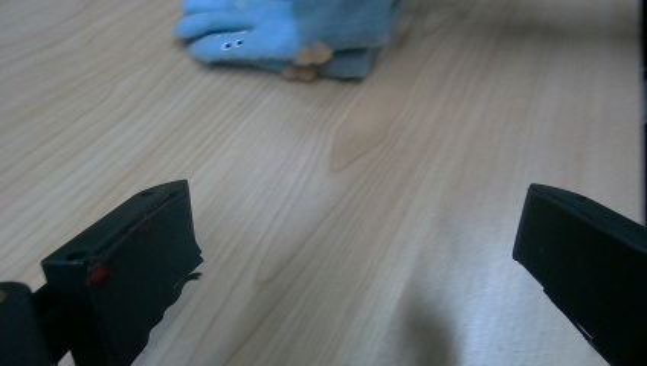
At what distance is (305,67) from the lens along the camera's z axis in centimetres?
18.1

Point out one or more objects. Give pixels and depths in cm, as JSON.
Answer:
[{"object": "blue glove", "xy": [290, 29], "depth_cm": 17.6}]

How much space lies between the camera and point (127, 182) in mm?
145

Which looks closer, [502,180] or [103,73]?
[502,180]

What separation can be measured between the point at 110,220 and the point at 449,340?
10.7cm

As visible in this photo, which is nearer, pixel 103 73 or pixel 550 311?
pixel 550 311

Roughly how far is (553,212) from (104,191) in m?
0.162

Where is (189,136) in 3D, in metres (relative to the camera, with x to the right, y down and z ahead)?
(-0.065, -0.023, 0.161)

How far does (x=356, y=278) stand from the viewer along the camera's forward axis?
12.3 cm

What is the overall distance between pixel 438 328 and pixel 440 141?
89 millimetres

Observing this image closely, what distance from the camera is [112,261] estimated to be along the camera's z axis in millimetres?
54

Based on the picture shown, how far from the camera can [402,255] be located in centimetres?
12.8

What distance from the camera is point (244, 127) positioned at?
0.543ft

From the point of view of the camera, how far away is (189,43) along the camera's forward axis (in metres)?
0.206

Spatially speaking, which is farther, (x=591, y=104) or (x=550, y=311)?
(x=591, y=104)

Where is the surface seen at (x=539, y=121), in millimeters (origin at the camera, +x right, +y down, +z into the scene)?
(115, -33, 175)

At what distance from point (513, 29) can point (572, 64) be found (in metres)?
0.046

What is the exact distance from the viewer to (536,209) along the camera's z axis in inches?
3.33
